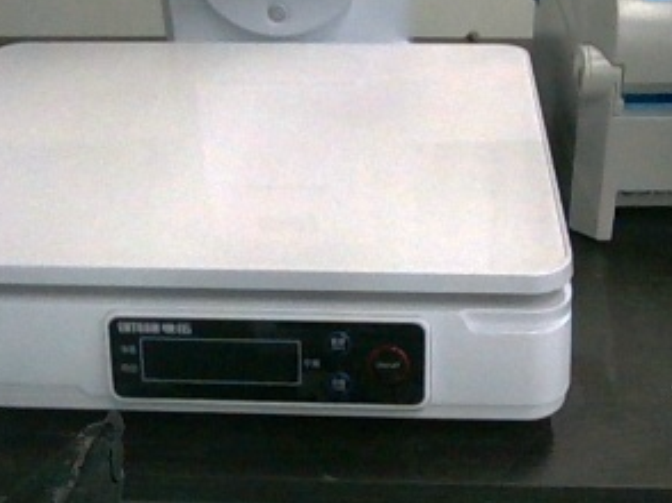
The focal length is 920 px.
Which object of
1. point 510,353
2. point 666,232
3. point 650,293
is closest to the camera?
point 510,353

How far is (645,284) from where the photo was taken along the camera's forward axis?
1.680 ft

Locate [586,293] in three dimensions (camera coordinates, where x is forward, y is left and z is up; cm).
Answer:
(50.6, -13.9, -2.4)

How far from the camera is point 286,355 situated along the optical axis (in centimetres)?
38.3

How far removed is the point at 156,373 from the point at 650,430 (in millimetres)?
219

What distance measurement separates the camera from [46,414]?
0.433m

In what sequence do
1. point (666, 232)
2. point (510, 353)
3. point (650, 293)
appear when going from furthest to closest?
point (666, 232), point (650, 293), point (510, 353)

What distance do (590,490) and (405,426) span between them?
8.5 centimetres

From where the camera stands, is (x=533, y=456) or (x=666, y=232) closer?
(x=533, y=456)

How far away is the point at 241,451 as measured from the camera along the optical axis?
0.408 m

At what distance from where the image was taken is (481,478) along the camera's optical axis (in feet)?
1.278

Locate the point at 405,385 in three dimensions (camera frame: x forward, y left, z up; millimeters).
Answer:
(382, -29, -56)

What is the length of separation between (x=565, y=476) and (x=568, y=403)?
0.047 m

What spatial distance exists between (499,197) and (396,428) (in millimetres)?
115

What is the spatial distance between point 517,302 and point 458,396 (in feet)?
0.155

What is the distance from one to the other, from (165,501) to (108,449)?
1.061 ft

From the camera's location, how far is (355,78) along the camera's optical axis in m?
0.557

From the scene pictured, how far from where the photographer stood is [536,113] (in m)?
0.502

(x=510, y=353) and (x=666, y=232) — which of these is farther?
(x=666, y=232)

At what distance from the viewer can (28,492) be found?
0.089m

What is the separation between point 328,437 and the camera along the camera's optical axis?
1.356ft

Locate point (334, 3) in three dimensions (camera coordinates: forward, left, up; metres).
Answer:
(0.659, 0.000, 0.177)
